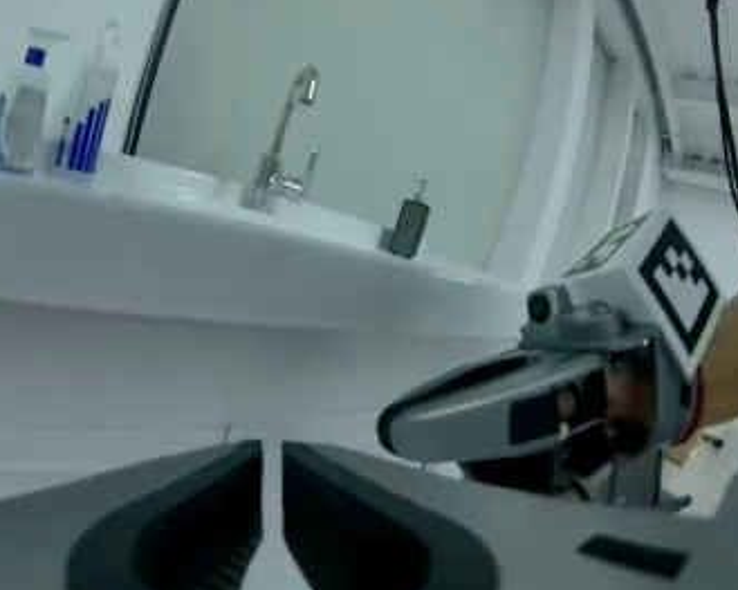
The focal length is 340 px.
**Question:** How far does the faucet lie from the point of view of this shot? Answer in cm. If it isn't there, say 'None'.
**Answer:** Maybe 56 cm.

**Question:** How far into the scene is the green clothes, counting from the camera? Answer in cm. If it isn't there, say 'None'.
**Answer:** None

